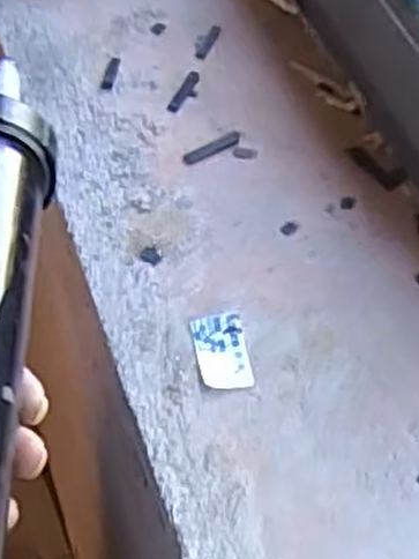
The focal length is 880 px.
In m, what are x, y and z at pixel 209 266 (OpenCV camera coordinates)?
(0.000, -0.008, 0.565)

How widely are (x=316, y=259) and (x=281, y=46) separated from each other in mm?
210

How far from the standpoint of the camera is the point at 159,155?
0.624 meters

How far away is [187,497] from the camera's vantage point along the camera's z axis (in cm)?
46.8

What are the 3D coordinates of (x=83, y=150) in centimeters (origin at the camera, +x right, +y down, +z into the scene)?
(-8.9, -9.0, 61.8)

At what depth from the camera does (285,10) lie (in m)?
0.738

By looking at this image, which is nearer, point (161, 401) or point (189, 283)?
point (161, 401)

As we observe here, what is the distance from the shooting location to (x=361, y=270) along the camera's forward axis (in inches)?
22.36

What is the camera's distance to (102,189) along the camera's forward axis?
0.598 m

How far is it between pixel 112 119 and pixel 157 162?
2.10 inches

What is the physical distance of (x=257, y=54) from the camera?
69.9 cm

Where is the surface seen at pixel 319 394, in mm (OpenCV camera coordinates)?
(63, 67, 511)

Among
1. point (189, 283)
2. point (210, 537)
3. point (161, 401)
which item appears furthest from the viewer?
point (189, 283)

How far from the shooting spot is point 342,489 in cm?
47.4

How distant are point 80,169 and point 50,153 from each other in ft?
0.646

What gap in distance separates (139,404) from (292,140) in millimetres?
243

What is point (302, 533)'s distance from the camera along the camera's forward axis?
459 millimetres

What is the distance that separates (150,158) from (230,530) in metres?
0.278

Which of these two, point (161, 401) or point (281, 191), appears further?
point (281, 191)

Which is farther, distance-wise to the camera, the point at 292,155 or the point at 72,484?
the point at 72,484

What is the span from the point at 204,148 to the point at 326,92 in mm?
111

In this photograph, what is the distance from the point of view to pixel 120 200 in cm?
59.4

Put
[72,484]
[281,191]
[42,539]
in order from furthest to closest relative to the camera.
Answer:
[42,539] > [72,484] > [281,191]
